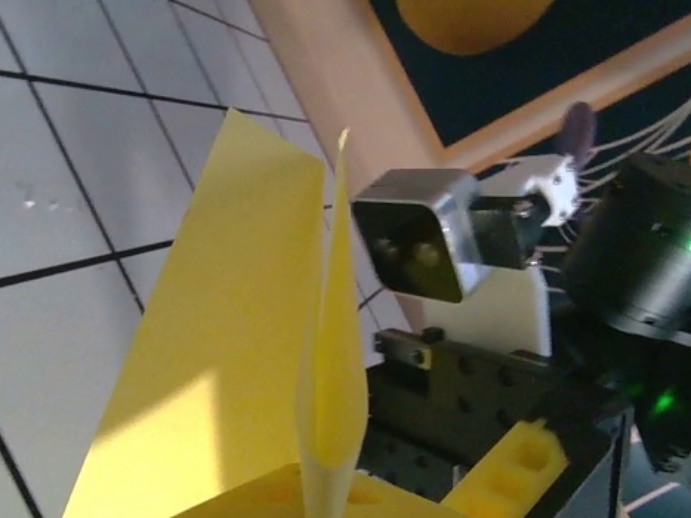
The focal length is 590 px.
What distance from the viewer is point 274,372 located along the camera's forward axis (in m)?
0.13

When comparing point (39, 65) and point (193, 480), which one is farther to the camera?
point (39, 65)

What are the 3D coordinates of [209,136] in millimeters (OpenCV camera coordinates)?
(-101, -90, 430)

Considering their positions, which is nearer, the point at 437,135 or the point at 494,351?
the point at 494,351

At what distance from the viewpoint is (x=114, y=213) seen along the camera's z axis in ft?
0.97

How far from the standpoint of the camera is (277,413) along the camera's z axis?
0.13 metres

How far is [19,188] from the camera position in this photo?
0.25 metres

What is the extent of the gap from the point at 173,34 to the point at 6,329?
31.4 cm

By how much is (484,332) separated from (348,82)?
1.736 feet

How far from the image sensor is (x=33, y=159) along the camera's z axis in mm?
263

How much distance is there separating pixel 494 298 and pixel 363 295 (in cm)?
35.6

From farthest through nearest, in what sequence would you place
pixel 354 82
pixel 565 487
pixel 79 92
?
pixel 354 82 > pixel 79 92 > pixel 565 487

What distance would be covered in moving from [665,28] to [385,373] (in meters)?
0.54

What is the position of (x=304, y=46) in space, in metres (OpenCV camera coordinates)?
(-0.050, -0.251, 0.701)

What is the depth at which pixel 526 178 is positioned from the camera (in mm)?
199

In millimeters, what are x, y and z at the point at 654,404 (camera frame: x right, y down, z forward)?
(130, 62, 253)

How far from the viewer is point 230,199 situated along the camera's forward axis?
0.14 metres

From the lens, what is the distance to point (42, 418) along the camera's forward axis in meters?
0.21

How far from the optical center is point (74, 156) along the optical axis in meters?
0.29

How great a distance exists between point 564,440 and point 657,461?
0.13 m

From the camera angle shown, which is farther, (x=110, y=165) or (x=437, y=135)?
(x=437, y=135)

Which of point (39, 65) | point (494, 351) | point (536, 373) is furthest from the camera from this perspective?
point (39, 65)
